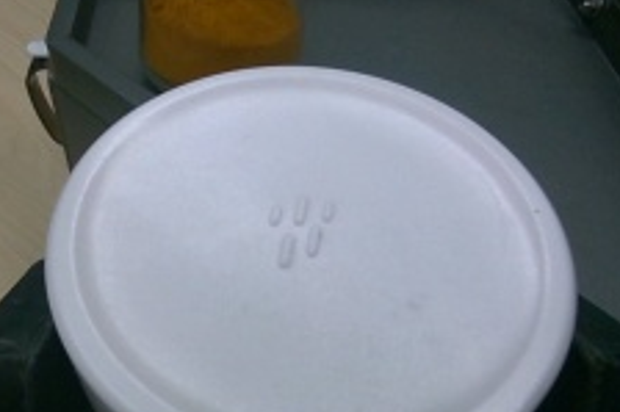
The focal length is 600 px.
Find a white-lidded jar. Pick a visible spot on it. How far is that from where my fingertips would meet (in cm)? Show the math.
Where the fingertips would meet: pixel (273, 283), depth ≈ 11.2 cm
White-lidded jar: pixel (311, 261), depth ≈ 7.5 cm
Ahead = object depth - fingertip depth = 7.5 - 11.2 = -3.7 cm
Right of the fingertips ≈ 0.2 cm
Down from the fingertips ≈ -0.5 cm
Total distance = sqrt(ahead^2 + right^2 + down^2) = sqrt((-3.7)^2 + 0.2^2 + (-0.5)^2) = 3.7 cm
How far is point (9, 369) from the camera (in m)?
0.067
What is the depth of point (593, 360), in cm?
6.9
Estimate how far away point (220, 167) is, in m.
0.083
